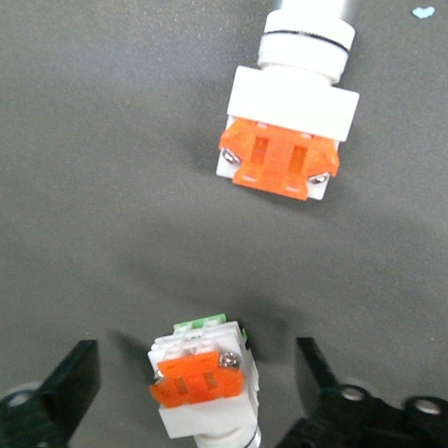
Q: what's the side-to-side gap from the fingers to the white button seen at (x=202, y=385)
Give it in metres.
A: 0.003 m to the right
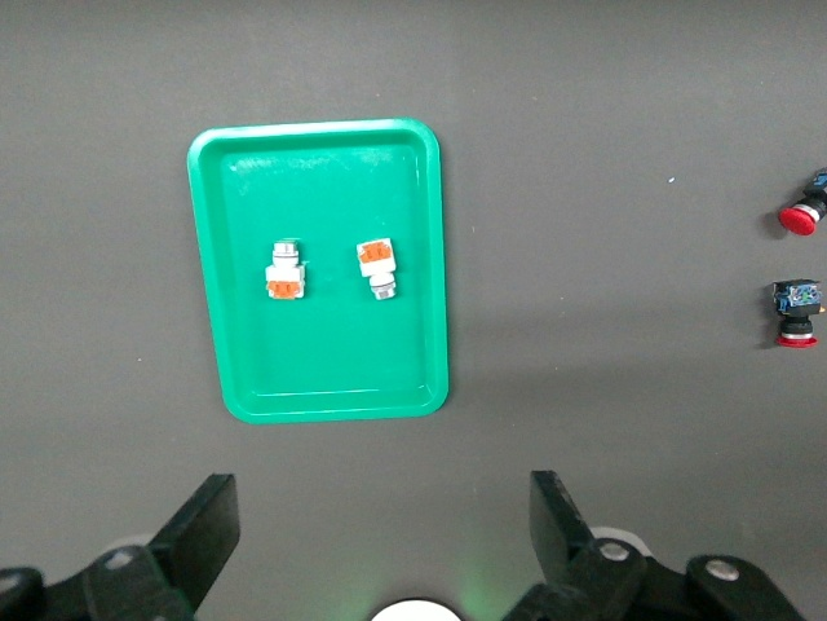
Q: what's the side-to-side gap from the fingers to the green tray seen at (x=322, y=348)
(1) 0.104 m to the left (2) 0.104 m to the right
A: 1
